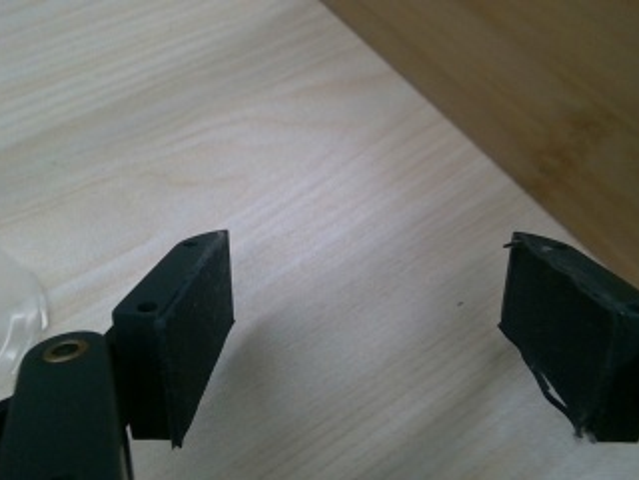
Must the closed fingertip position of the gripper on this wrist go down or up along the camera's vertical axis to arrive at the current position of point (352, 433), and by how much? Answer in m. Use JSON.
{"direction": "down", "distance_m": 0.037}

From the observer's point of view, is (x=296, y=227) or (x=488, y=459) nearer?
(x=488, y=459)

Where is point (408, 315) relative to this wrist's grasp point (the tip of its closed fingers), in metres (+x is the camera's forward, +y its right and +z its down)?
(0.000, 0.010, 0.012)

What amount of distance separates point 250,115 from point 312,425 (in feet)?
0.335

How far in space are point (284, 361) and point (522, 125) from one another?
91mm

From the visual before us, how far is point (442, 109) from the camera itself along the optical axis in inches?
5.72

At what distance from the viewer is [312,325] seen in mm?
114

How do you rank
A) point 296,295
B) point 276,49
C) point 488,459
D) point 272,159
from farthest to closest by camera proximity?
point 276,49 → point 272,159 → point 296,295 → point 488,459

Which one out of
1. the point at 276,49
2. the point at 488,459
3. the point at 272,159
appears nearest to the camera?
the point at 488,459

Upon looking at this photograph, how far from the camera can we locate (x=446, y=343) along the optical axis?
109 millimetres

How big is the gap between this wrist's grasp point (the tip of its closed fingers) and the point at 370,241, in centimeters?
1.4

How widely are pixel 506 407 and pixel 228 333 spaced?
0.070 m

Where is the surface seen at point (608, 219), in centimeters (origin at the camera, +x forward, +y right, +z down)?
(10.9, 7.4, -0.5)

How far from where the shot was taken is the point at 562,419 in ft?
0.326

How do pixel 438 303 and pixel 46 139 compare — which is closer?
pixel 438 303

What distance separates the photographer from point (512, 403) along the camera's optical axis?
10.2 cm

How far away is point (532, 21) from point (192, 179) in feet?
0.340

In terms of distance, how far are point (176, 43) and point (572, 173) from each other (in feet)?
0.490

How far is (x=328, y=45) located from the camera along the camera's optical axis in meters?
0.167

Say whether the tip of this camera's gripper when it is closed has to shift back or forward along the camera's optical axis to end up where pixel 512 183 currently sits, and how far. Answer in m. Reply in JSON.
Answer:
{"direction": "forward", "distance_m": 0.019}

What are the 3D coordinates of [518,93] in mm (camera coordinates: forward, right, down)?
(114, 53, -39)

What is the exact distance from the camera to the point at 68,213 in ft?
0.442

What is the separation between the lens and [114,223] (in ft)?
0.433

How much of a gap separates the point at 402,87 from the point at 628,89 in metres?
0.078

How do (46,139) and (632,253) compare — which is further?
(46,139)

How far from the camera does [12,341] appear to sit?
11.5 cm

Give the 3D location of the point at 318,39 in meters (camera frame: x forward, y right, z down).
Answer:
(0.169, 0.000, -0.078)
